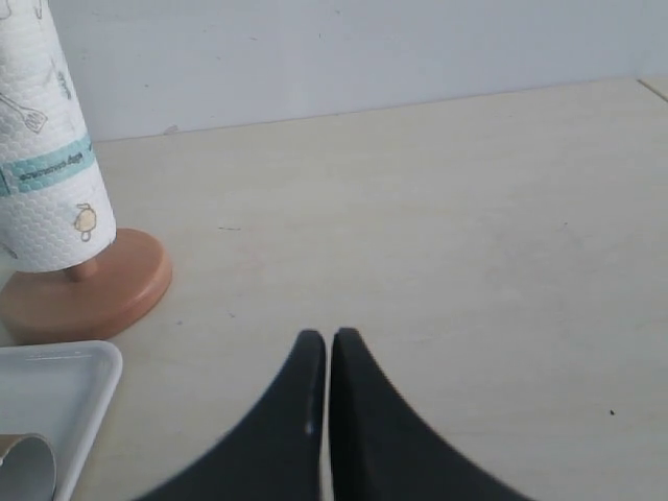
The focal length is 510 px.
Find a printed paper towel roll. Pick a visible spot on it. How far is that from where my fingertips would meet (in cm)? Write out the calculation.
Where the fingertips would meet: at (330, 365), depth: about 12.0 cm
Printed paper towel roll: at (56, 216), depth: about 32.7 cm
Forward = object depth - fingertip depth = 32.7 - 12.0 = 20.7 cm
Right of the fingertips: about -17.3 cm
Down from the fingertips: about -4.0 cm
Distance = sqrt(forward^2 + right^2 + down^2) = sqrt(20.7^2 + (-17.3)^2 + (-4.0)^2) = 27.3 cm
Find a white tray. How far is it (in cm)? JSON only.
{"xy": [56, 386], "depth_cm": 35.0}
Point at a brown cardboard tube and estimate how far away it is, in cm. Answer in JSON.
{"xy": [26, 454], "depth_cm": 26.8}
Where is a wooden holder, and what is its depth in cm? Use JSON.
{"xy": [91, 300], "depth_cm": 38.8}
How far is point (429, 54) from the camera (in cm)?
61.1
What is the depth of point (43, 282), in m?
0.413
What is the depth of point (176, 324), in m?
0.385
